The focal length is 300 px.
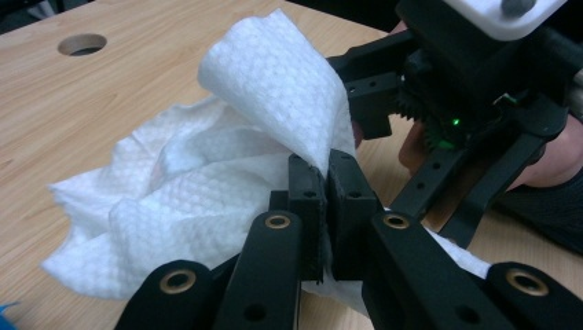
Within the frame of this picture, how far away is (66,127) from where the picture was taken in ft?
0.828

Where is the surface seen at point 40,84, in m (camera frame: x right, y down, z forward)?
(-0.242, -0.078, 0.286)

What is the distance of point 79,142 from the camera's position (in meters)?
0.243

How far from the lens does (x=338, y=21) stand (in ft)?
1.352

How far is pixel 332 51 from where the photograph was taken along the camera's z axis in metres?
0.358

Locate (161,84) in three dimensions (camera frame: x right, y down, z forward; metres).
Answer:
(-0.129, -0.080, 0.298)

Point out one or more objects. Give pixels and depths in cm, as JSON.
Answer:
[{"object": "white wipe", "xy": [227, 171], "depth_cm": 12.1}]

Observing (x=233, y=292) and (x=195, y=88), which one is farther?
(x=195, y=88)

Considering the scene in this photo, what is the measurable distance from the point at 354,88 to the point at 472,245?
0.138 m

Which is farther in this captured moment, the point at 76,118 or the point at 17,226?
the point at 76,118

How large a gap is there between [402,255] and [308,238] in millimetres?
27

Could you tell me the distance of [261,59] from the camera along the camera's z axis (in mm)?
105

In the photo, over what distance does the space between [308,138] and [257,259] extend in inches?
1.91

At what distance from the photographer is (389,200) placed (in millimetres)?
226

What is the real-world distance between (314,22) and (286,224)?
39.3 centimetres

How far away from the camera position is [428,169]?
0.417ft

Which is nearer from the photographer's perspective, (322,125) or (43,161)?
(322,125)

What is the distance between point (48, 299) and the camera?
167 mm
